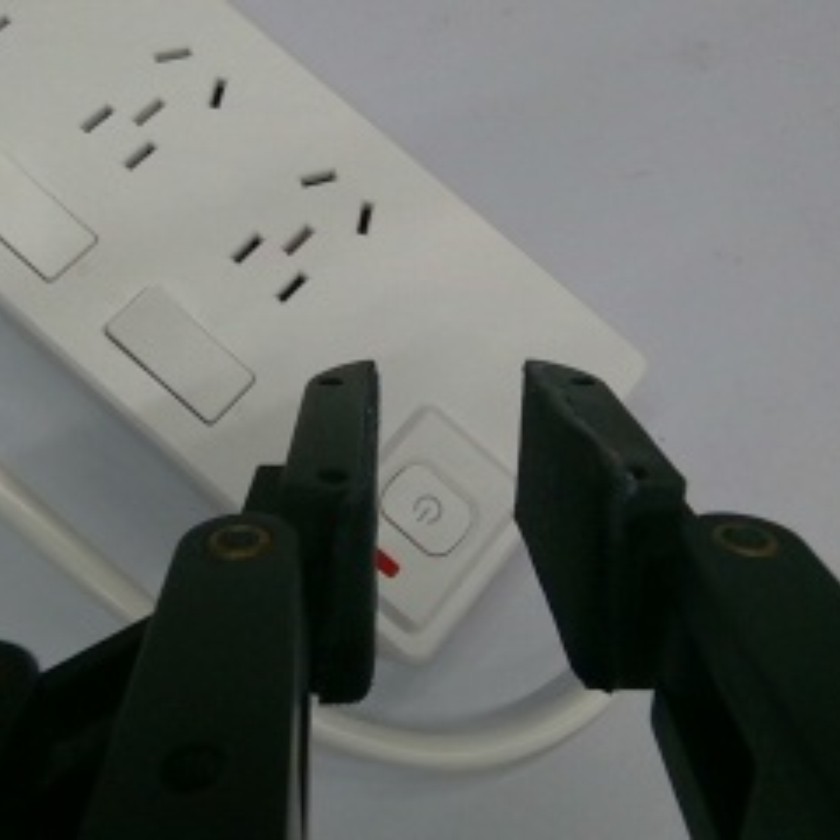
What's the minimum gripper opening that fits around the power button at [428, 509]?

0.5 in

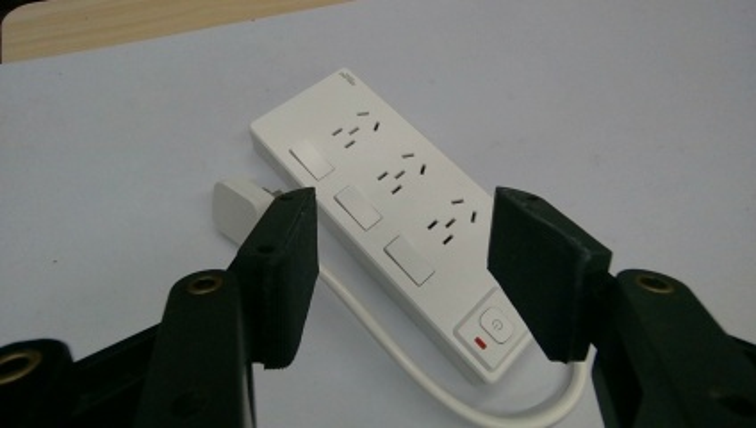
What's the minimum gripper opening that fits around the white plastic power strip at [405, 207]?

3.4 in

